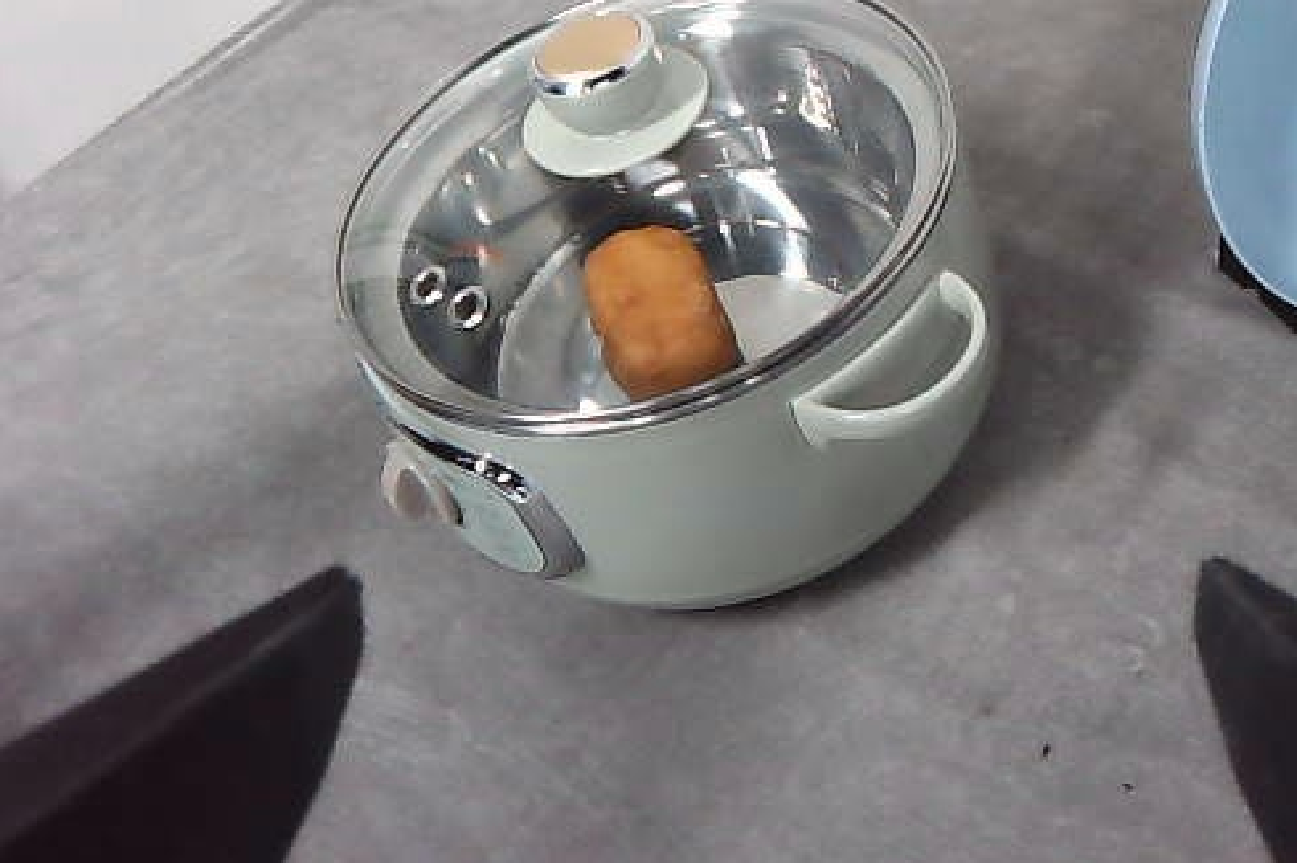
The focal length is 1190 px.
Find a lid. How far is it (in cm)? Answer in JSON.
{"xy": [805, 165], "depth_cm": 53.0}
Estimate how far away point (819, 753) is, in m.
0.425
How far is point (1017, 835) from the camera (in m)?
0.389
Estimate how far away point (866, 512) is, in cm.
42.8
